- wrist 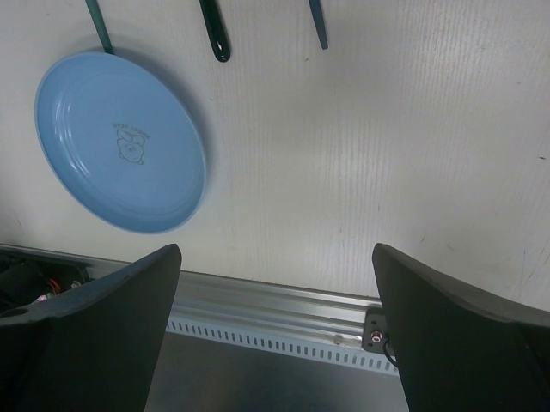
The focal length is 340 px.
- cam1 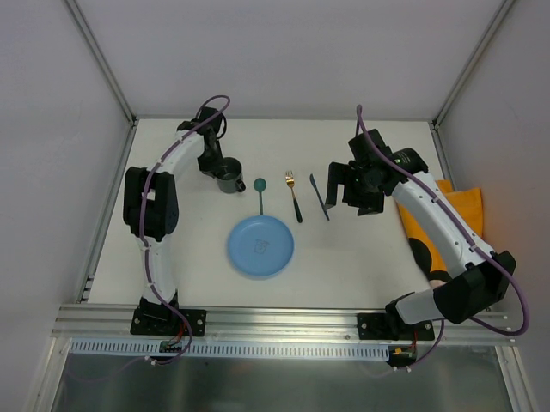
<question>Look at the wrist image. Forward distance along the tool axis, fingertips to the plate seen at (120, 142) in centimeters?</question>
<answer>20.9 cm.</answer>
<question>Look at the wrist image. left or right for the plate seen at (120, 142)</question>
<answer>Left.</answer>
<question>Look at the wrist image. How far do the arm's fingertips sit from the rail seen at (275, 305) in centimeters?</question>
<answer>30.5 cm.</answer>
